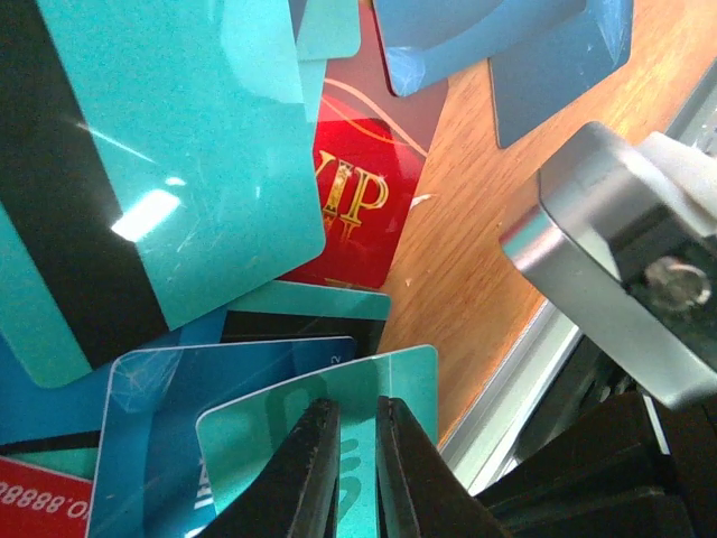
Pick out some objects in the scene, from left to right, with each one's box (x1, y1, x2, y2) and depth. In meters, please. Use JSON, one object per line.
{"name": "blue plastic card", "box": [0, 0, 325, 388], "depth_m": 0.064}
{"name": "blue plastic card", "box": [0, 308, 226, 445], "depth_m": 0.064}
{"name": "blue plastic card", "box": [89, 337, 354, 538], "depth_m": 0.079}
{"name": "blue plastic card", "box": [197, 346, 438, 538], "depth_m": 0.087}
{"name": "red plastic card", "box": [285, 6, 448, 288], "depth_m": 0.096}
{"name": "blue plastic card", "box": [297, 0, 361, 61], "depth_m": 0.078}
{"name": "blue plastic card", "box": [374, 0, 586, 96], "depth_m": 0.096}
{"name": "blue plastic card", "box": [490, 0, 633, 148], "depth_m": 0.129}

